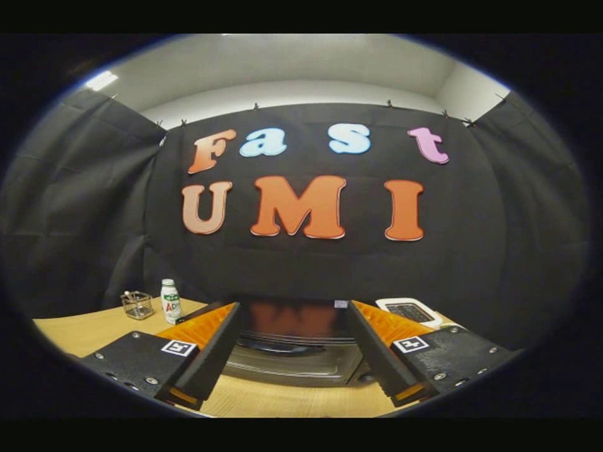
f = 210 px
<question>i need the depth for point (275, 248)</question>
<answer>806 millimeters</answer>
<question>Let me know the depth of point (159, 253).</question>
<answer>891 millimeters</answer>
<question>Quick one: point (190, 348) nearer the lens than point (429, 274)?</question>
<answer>yep</answer>
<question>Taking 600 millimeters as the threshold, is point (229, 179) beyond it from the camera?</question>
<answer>yep</answer>
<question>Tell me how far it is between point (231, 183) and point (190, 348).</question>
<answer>889 millimeters</answer>
